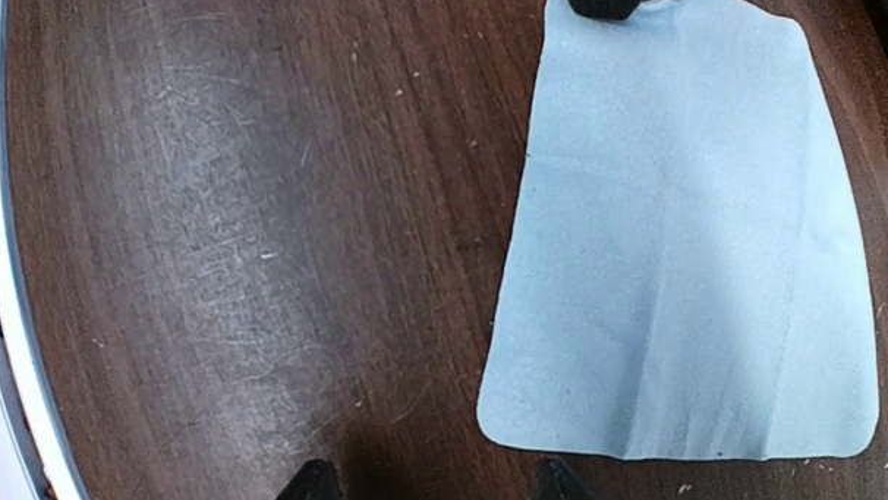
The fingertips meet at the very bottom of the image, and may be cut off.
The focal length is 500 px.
left or right from the gripper to the light-blue cloth at (685, 318) ... right
remaining stroke from fingertips to the light-blue cloth at (685, 318) (cm) ... 3.2
gripper-frame up/down to the light-blue cloth at (685, 318) (cm; use signs: + is up) ... 1.7
